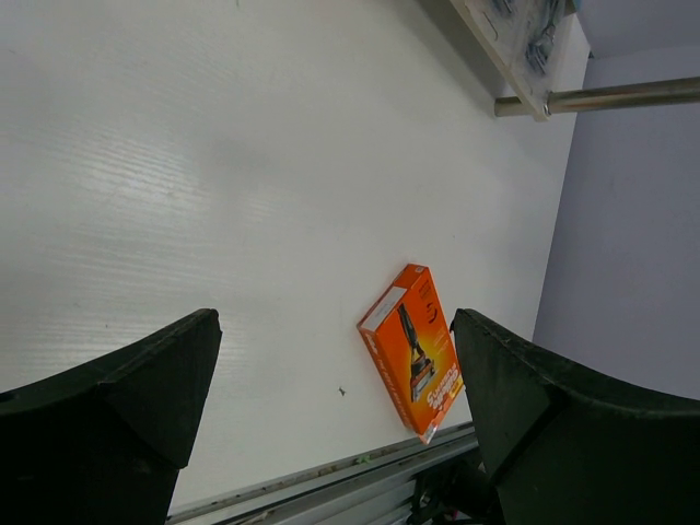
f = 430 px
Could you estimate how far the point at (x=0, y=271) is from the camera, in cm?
Around 20.1 cm.
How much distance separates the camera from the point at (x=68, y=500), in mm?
The camera is 72 mm from the point at (x=68, y=500).
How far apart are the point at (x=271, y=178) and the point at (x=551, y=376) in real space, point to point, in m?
It comes to 0.261 m.
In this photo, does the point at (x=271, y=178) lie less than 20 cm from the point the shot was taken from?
no
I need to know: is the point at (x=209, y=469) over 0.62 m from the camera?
no
